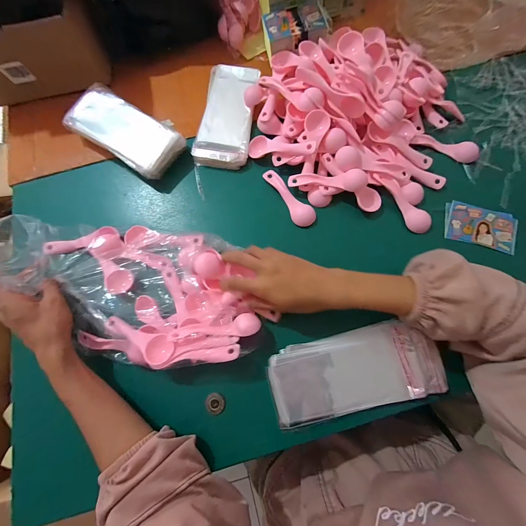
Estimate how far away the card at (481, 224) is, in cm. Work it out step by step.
Opposite edges: (444, 218), (516, 236)
Actual size ≈ 10.9 cm
Size in the image = √((516 - 444)² + (236 - 218)²) = 74 px
Focal length ≈ 240 px
Depth = focal length · actual size / size in the image = 240 · 10.9 / 74 = 35.4 cm
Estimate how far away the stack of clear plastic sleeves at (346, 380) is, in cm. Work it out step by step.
Opposite edges: (271, 391), (439, 351)
Actual size ≈ 21.6 cm
Size in the image = √((439 - 271)² + (391 - 351)²) = 173 px
Depth = focal length · actual size / size in the image = 240 · 21.6 / 173 = 30.0 cm
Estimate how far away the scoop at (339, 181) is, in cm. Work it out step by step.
Opposite edges: (288, 180), (368, 180)
Actual size ≈ 11.8 cm
Size in the image = 368 - 288 = 80 px
Depth = focal length · actual size / size in the image = 240 · 11.8 / 80 = 35.4 cm
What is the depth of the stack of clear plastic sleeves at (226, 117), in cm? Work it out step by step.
Opposite edges: (233, 66), (217, 168)
Actual size ≈ 17.6 cm
Size in the image = √((233 - 217)² + (168 - 66)²) = 103 px
Depth = focal length · actual size / size in the image = 240 · 17.6 / 103 = 41.0 cm
